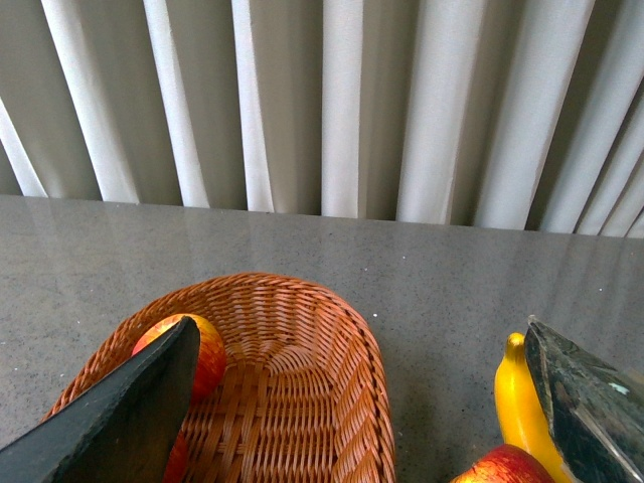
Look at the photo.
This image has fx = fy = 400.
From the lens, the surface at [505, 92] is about 58.3 centimetres away.
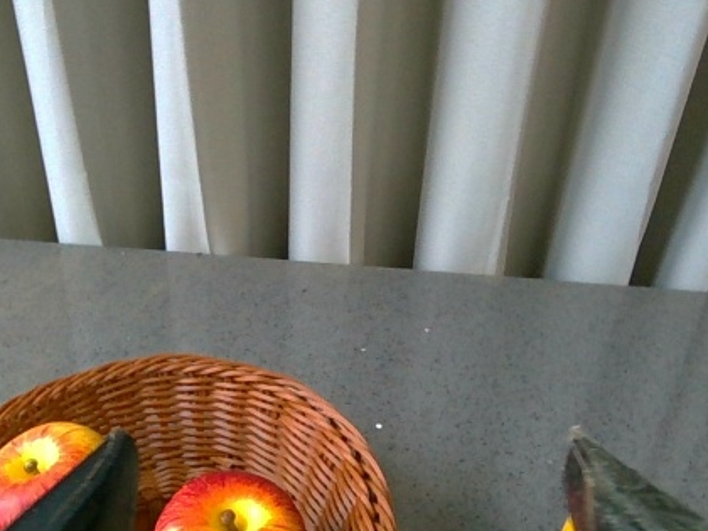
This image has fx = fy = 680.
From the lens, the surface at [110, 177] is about 65.7 centimetres away.
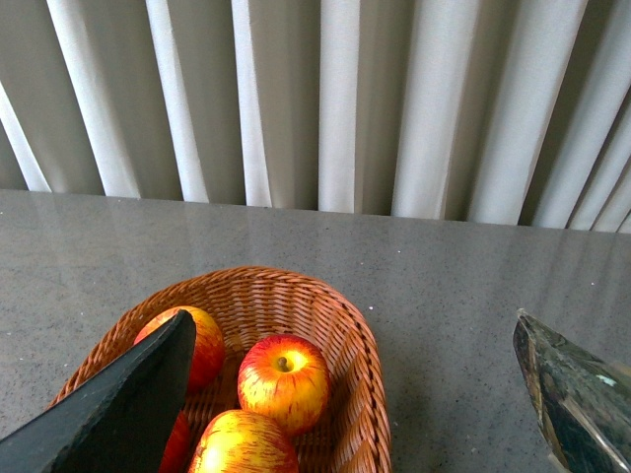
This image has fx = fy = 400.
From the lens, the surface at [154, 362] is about 7.9 centimetres away.
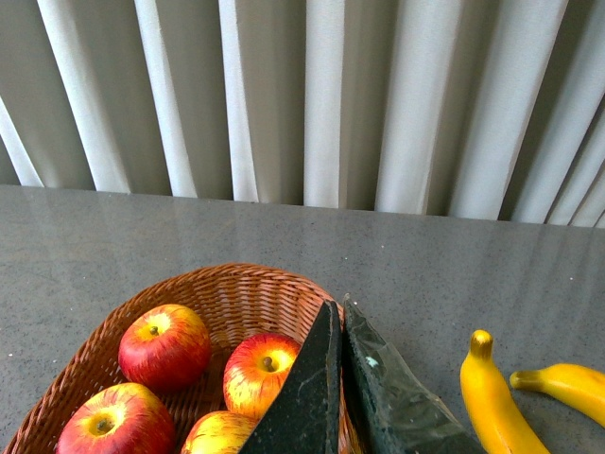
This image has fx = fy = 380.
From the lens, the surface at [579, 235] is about 61.2 centimetres away.
